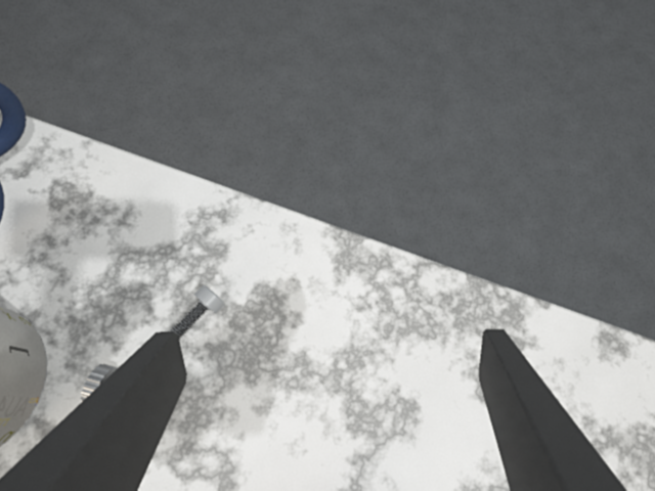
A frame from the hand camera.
Question: Is the bolt at (199, 310) nearer than 10 centimeters to the camera or not?
Answer: nope

Question: Is point (562, 139) nearer than 60 centimeters to the camera or not?
Answer: nope

Question: Is point (49, 144) nearer than 20 centimeters to the camera or not?
Answer: nope

Question: Is point (580, 406) nearer than 9 centimeters to the camera or not?
Answer: nope

Question: Is point (157, 40) nearer than 80 centimeters to the camera or not?
Answer: nope

